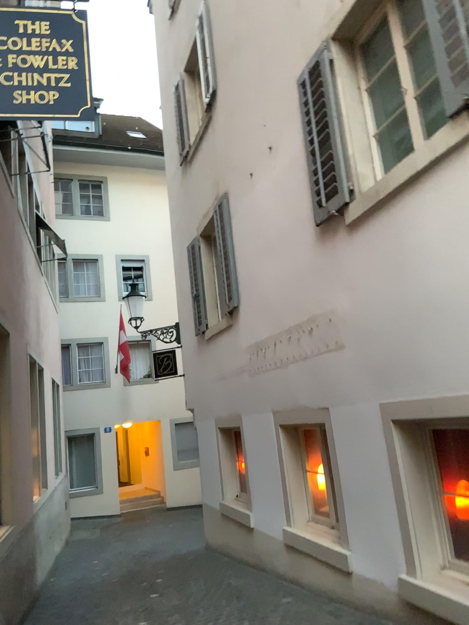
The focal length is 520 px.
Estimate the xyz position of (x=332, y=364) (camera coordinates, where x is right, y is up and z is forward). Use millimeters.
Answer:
(836, -491, 4414)

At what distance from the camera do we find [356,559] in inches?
163

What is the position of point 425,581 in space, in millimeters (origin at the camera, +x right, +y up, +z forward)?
(1252, -1800, 3410)

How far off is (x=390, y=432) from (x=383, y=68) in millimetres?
2699

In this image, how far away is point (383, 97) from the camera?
13.0 ft

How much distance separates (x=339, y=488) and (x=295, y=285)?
5.97 feet

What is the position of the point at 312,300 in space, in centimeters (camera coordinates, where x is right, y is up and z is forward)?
(70, 5, 461)

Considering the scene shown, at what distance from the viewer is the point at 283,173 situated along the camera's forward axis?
4984mm

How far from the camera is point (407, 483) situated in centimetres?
358

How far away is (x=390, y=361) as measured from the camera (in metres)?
3.63

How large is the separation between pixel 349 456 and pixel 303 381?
2.96 feet

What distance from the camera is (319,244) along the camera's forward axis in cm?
448

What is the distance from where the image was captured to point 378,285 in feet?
12.1

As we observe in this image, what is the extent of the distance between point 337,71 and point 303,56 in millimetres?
568

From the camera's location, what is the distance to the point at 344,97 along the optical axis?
13.5 feet

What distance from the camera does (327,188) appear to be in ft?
13.9

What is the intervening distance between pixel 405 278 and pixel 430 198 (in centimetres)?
54
